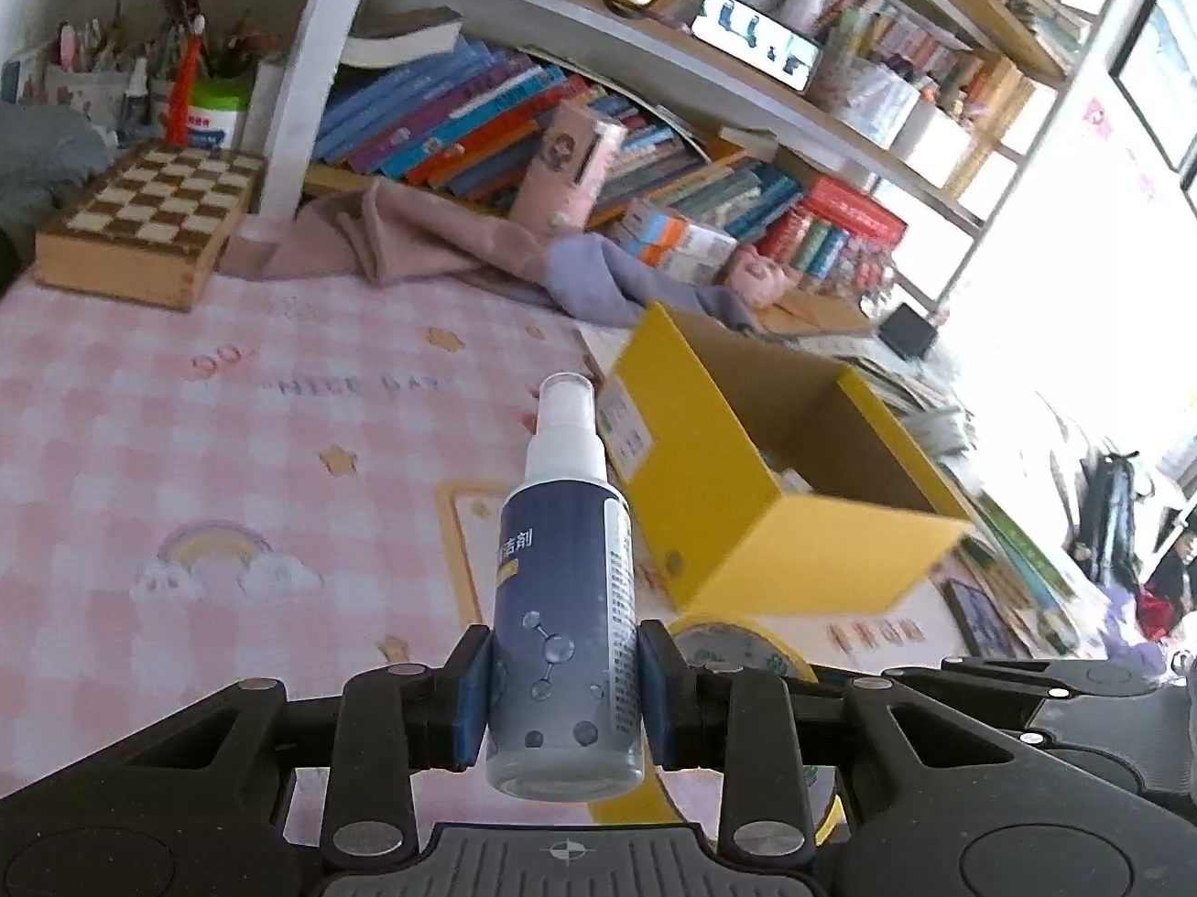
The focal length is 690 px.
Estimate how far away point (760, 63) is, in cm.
67.9
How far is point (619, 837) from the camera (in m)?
0.061
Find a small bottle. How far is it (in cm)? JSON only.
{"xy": [566, 698], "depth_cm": 12.1}
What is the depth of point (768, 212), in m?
0.899
